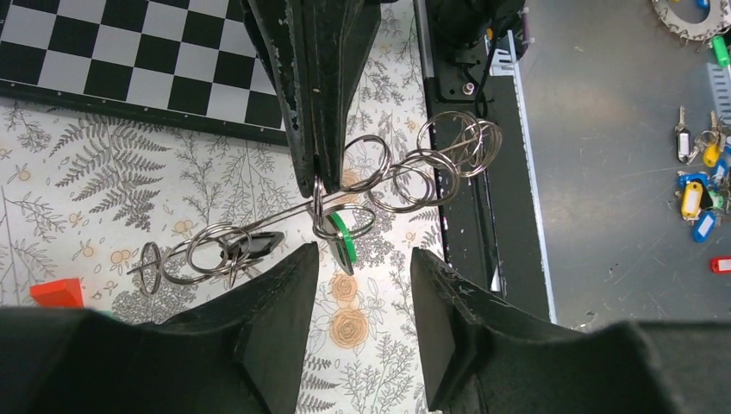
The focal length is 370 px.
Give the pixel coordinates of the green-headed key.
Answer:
[343, 246]

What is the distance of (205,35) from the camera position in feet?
1.208

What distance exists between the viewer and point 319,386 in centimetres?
36.4

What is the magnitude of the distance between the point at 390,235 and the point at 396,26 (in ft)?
0.831

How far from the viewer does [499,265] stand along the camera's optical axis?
1.396 ft

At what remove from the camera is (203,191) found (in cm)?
36.6

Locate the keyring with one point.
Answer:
(392, 177)

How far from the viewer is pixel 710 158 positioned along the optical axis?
533 millimetres

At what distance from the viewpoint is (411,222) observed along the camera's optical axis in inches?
16.22

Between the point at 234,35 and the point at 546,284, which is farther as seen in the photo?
the point at 546,284

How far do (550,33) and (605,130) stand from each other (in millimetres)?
152

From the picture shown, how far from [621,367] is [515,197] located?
441mm

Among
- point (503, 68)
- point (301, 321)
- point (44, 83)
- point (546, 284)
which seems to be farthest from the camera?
point (503, 68)

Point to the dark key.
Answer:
(254, 246)

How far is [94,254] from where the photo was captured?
0.335 m

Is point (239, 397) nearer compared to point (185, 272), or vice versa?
point (239, 397)

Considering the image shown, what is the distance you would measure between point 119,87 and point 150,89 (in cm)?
2.6

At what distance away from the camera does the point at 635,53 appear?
53.1 centimetres

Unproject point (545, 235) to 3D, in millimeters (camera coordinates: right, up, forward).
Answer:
(216, -30, 447)

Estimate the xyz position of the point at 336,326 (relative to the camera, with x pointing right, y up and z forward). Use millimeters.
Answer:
(-31, -117, 376)
